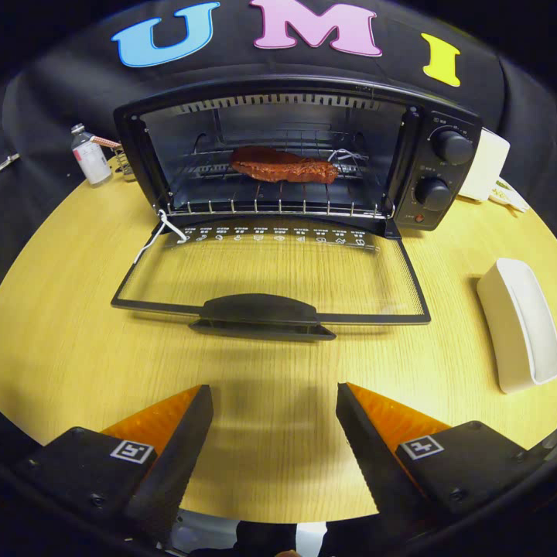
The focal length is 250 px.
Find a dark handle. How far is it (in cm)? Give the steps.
Position in the image: (262, 313)
Opposite edges: (200, 313), (320, 320)
Size in the image = √((320 - 200)² + (320 - 313)²) = 120 px
Actual size ≈ 9.0 cm
Depth = focal length × actual size / size in the image = 250 × 9.0 / 120 = 18.8 cm
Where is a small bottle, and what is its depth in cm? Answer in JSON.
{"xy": [88, 157], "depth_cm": 33.6}
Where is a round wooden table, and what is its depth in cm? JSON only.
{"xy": [63, 340], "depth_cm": 21.6}
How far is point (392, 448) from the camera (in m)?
0.069
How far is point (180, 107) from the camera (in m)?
0.147
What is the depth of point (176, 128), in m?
0.213
